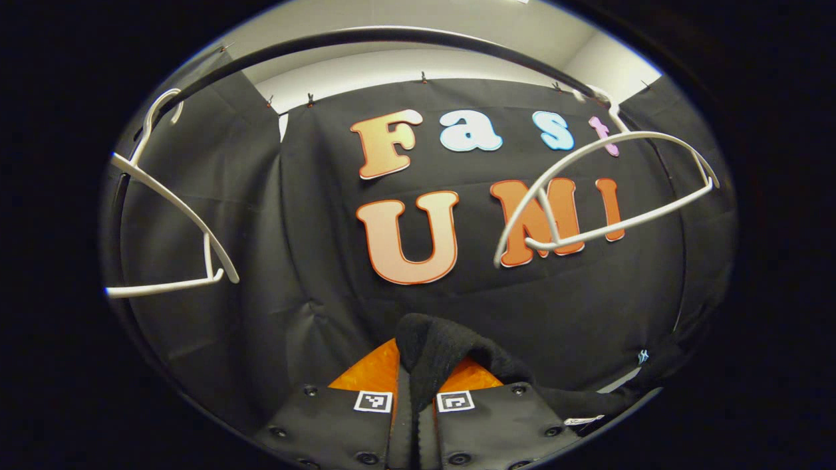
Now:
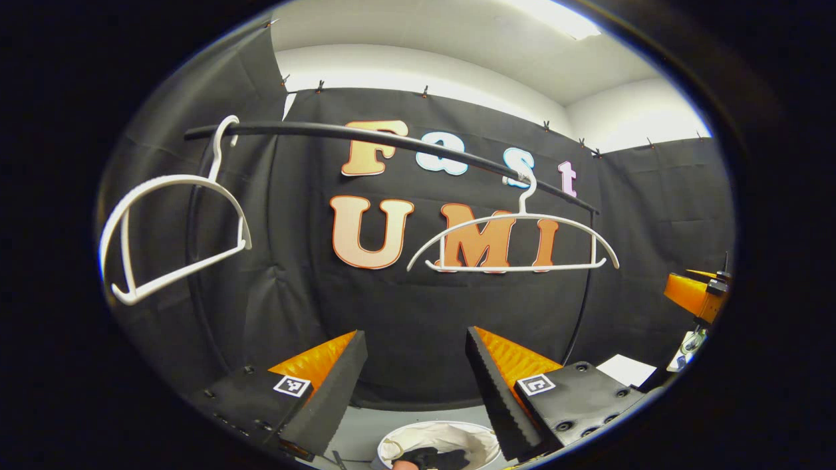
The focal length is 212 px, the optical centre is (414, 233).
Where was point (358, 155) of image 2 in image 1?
[375, 154]
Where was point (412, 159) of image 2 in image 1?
[437, 145]
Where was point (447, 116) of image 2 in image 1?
[457, 95]
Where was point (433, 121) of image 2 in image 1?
[444, 103]
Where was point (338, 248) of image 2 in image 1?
[379, 267]
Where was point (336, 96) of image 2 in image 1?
[331, 104]
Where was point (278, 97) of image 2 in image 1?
[268, 119]
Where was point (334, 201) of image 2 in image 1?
[361, 212]
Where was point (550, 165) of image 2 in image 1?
[581, 122]
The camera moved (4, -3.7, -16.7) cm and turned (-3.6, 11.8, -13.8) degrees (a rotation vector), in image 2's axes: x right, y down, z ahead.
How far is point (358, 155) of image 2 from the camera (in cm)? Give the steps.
In image 1: (375, 154)
Lens distortion: too large to triangulate
Depth ≈ 83.4 cm
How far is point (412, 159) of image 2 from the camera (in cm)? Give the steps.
In image 1: (437, 145)
Lens distortion: too large to triangulate
Depth ≈ 86.7 cm
